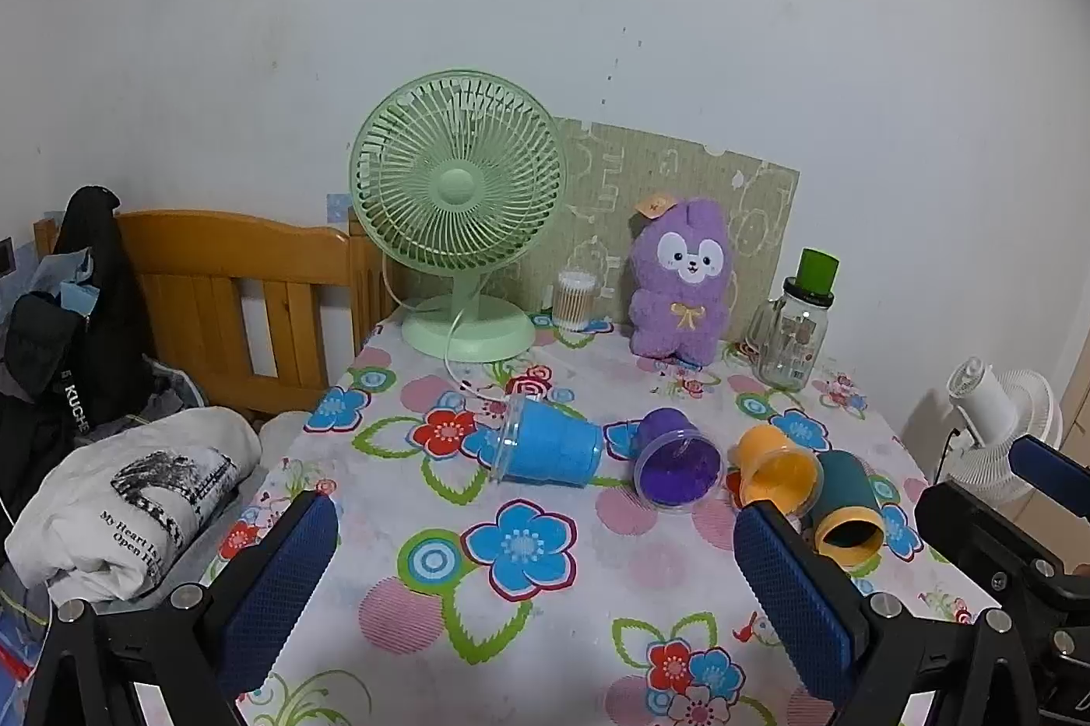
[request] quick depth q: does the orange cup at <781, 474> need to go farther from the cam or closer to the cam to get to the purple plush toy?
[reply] farther
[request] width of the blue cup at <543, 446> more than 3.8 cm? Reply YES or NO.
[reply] YES
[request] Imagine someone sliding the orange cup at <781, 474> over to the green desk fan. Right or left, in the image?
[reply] left
